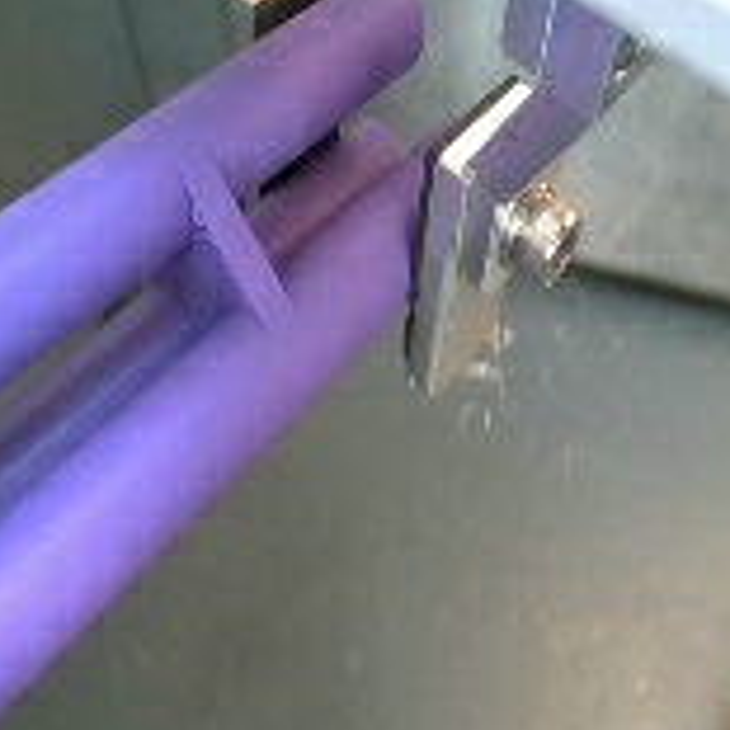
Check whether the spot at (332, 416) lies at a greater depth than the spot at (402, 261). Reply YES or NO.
YES
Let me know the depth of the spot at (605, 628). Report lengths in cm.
roughly 22.1cm
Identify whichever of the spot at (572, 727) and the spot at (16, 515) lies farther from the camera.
the spot at (572, 727)
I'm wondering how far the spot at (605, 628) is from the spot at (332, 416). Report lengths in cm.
roughly 9.8cm
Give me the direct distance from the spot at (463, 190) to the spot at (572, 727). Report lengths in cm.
roughly 13.6cm
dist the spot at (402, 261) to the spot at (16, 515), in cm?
roughly 7.4cm
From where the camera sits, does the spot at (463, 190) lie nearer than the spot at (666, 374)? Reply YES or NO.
YES
